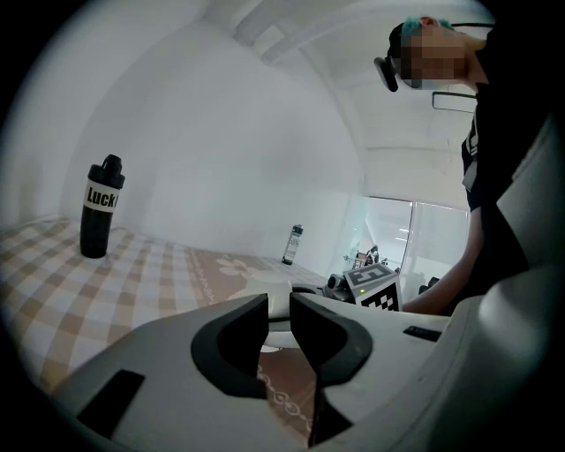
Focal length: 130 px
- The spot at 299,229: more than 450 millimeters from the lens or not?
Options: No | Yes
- Yes
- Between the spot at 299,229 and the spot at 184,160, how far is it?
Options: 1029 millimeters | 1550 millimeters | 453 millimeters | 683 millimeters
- 683 millimeters
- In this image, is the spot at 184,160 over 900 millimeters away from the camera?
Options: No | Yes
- No
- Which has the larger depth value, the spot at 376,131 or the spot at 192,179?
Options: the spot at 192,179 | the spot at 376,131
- the spot at 376,131
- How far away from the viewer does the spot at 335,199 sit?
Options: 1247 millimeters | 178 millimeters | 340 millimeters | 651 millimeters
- 1247 millimeters
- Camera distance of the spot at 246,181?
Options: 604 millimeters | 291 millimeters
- 604 millimeters
